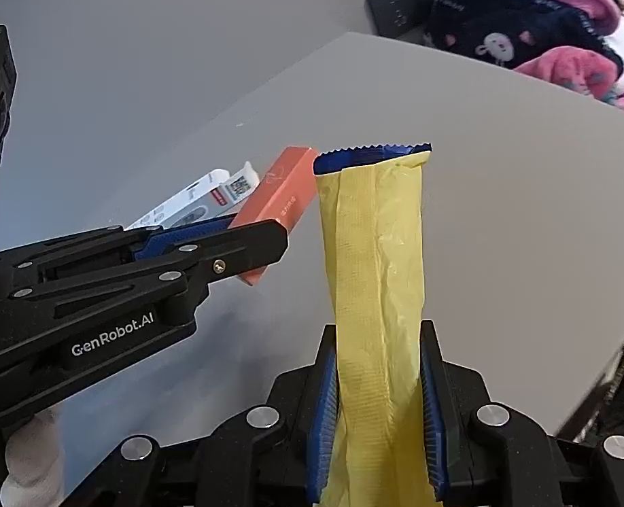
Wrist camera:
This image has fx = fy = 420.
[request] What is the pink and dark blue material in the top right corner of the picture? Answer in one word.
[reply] Fabric
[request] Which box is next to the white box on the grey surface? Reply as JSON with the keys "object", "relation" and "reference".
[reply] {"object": "orange box", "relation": "next to", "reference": "white box"}
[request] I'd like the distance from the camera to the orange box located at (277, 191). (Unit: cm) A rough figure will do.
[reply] About 18 cm.
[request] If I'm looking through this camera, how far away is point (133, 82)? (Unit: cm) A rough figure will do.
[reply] About 43 cm.
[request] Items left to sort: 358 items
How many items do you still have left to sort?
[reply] 358 items
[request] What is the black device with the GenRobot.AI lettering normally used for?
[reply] Gripping and holding objects
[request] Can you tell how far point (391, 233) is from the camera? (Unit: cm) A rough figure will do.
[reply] About 12 cm.
